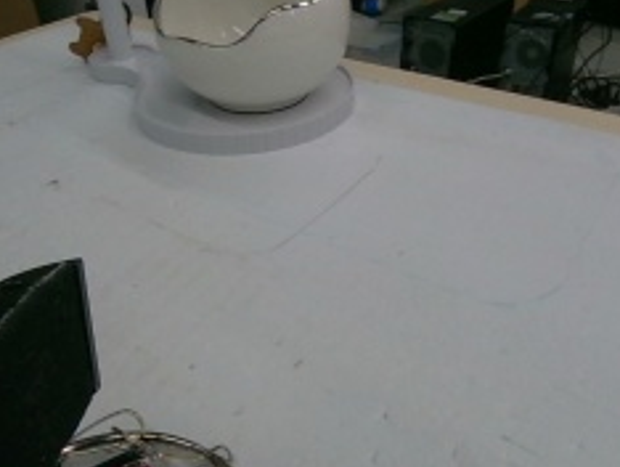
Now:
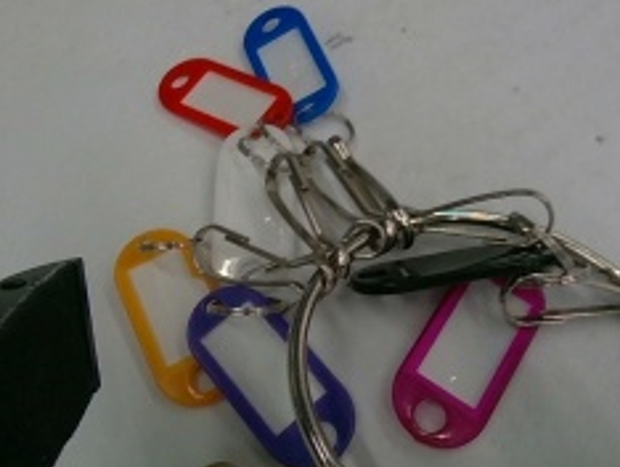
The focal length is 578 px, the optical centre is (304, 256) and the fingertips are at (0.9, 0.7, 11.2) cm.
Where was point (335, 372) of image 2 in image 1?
out of view
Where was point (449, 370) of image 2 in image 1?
out of view
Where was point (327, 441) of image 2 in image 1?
out of view
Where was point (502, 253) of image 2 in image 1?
[115, 454]
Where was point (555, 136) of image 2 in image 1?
[162, 372]
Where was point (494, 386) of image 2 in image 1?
out of view
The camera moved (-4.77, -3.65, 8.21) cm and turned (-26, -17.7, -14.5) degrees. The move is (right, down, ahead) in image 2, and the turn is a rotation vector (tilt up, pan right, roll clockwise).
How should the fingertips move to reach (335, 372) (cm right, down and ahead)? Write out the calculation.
Match in image 1: out of view, so can't triangulate
Depth by eye ~ 13.4 cm
Right of the camera = (x - centre x) * depth / focal length = (335 - 304) * 13.4 / 578 = 0.7 cm
Down from the camera = (y - centre y) * depth / focal length = (372 - 256) * 13.4 / 578 = 2.7 cm
From the fingertips = (right, down, depth) - fingertips = (0.7, 2.7, 13.4) - (0.9, 0.7, 11.2) = (-0.2, 2.0, 2.2) cm
If I closed now, would that point be between the fingertips? no
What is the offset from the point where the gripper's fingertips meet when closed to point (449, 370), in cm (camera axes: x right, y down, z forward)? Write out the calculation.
Match in image 1: out of view, so can't triangulate
Depth by eye ~ 12.9 cm
Right of the camera = (x - centre x) * depth / focal length = (449 - 304) * 12.9 / 578 = 3.2 cm
Down from the camera = (y - centre y) * depth / focal length = (370 - 256) * 12.9 / 578 = 2.5 cm
From the fingertips = (right, down, depth) - fingertips = (3.2, 2.5, 12.9) - (0.9, 0.7, 11.2) = (2.3, 1.8, 1.7) cm
If I closed now, would that point be between the fingertips? no
